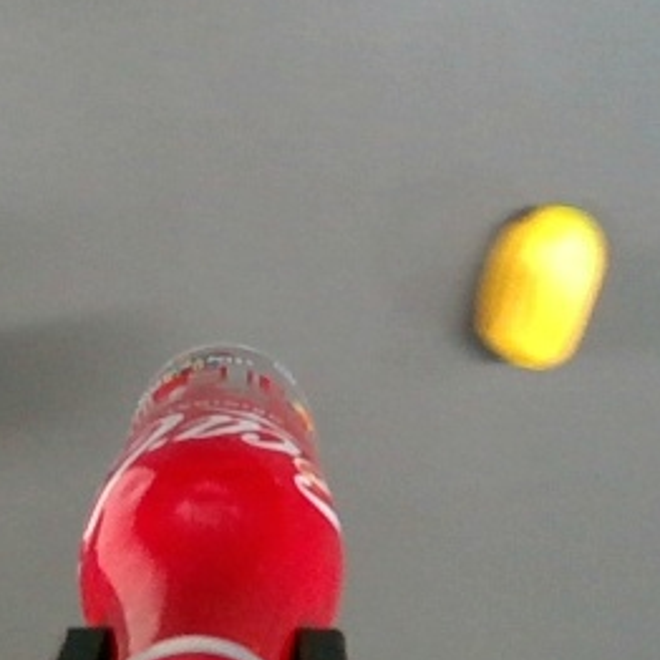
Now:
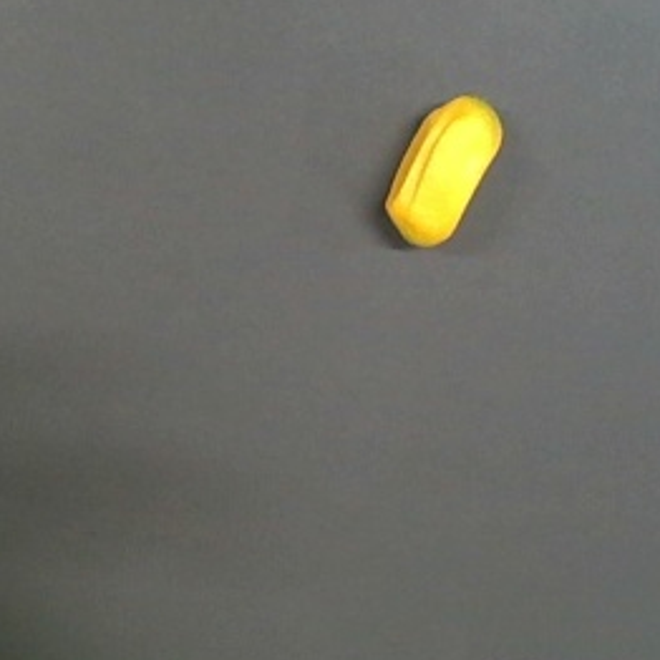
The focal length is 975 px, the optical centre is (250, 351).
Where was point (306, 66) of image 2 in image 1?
[369, 202]
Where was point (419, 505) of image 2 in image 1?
[556, 595]
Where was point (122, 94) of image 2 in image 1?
[176, 274]
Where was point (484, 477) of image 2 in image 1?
[618, 555]
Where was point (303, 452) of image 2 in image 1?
[431, 574]
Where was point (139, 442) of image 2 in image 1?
hidden
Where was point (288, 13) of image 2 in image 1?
[340, 152]
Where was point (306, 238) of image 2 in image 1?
[399, 372]
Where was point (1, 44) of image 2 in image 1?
[34, 251]
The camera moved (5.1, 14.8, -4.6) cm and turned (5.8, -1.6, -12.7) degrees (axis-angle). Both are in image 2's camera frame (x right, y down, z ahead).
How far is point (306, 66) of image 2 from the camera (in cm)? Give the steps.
Match in image 1: (369, 202)
Lens distortion: small
Corrected for the turn = (369, 202) rotated by (-5.8, 1.6, 12.7) degrees = (414, 333)
Disparity in y = 333 - 66 = 267 px
Pixels from centre = 333 - 351 = -18 px
Depth = (focal length * move down - pixels from centre * move ahead) / disparity = (975 * 14.8 - (-18) * (-4.6)) / 267 = (14430 - 82.8) / 267 = 14347.2 / 267 = 53.7 cm
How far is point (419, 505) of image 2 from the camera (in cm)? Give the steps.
Match in image 1: (556, 595)
Lens distortion: small
Corrected for the turn = (556, 595) rotated by (-5.8, 1.6, 12.7) degrees = (522, 773)
Disparity in y = 773 - 505 = 268 px
Pixels from centre = 773 - 351 = 422 px
Depth = (focal length * move down - pixels from centre * move ahead) / disparity = (975 * 14.8 - 422 * (-4.6)) / 268 = (14430 - (-1941.2)) / 268 = 16371.2 / 268 = 61.1 cm
